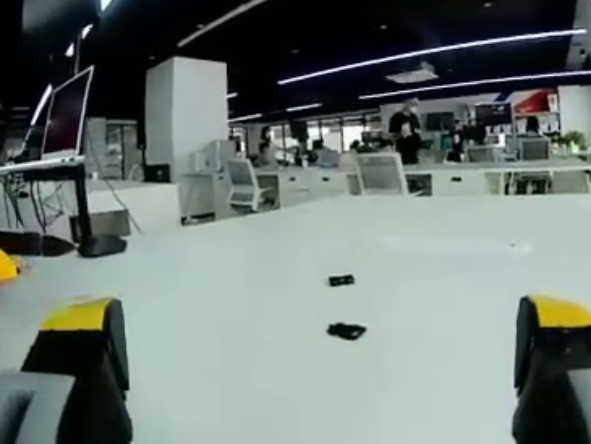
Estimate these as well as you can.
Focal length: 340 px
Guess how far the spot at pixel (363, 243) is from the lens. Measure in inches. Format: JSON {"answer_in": 23.7}
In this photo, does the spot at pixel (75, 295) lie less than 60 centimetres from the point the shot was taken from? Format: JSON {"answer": true}
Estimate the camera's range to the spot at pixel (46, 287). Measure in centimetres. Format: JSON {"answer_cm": 38.8}
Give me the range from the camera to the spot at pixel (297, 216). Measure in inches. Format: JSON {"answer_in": 37.2}
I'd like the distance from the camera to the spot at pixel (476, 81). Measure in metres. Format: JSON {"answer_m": 4.588}
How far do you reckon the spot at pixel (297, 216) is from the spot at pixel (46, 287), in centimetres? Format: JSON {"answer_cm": 67.4}
